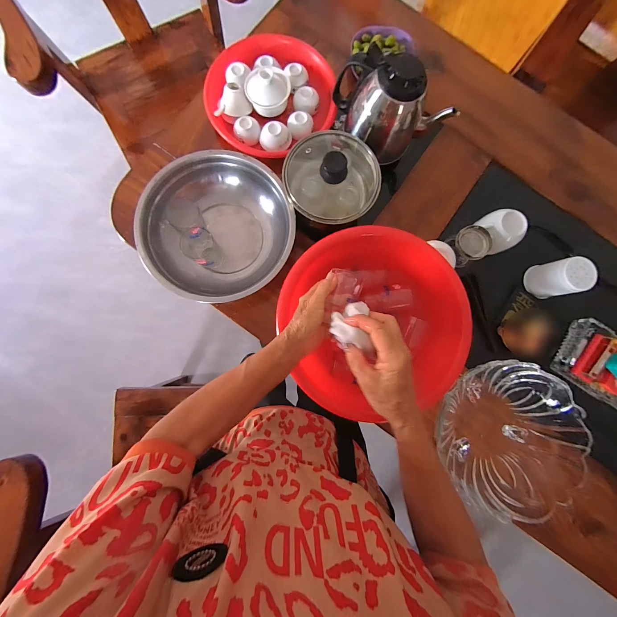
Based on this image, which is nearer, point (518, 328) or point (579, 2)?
point (518, 328)

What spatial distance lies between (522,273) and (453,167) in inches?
10.21

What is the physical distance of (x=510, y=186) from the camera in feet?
1.800

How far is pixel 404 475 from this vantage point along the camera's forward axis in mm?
316

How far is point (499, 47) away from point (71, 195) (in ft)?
7.139

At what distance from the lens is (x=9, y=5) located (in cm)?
58.9

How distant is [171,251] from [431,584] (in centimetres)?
54.7

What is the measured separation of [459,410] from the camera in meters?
0.479

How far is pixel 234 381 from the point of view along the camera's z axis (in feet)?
1.047

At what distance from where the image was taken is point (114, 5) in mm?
813

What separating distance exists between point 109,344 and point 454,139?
143.1 cm

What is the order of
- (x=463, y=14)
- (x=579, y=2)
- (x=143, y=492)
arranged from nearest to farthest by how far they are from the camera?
1. (x=143, y=492)
2. (x=579, y=2)
3. (x=463, y=14)

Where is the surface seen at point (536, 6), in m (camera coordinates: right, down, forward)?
(0.870, -1.148, 1.002)

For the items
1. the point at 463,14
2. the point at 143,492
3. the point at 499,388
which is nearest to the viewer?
the point at 143,492

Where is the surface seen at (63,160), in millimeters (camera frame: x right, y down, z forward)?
(-1254, -758, 1347)

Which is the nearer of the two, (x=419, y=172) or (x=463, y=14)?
(x=419, y=172)

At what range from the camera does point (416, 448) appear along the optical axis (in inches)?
11.75

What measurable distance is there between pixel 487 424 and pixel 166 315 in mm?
1173

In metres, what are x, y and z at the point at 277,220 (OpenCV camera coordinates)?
(-0.056, -0.160, 0.480)

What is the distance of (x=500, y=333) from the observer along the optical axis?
51.8 centimetres

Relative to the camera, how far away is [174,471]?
0.824ft

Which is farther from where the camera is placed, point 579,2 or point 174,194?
point 579,2

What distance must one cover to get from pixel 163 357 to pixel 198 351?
0.157 meters
